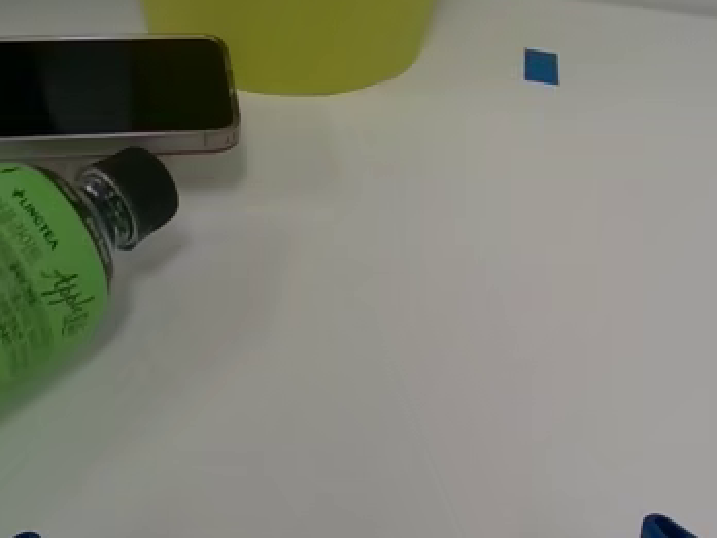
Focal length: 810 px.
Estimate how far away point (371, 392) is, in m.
0.275
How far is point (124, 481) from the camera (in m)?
0.242
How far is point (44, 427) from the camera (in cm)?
25.3
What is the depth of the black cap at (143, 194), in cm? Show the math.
True size ≈ 2.9 cm
Edges: (122, 151), (159, 227)
Size in pixels = √((159 − 122)² + (227 − 151)²) = 85 px
Depth = focal length × true size / size in pixels = 810 × 2.9 / 85 = 27.6 cm
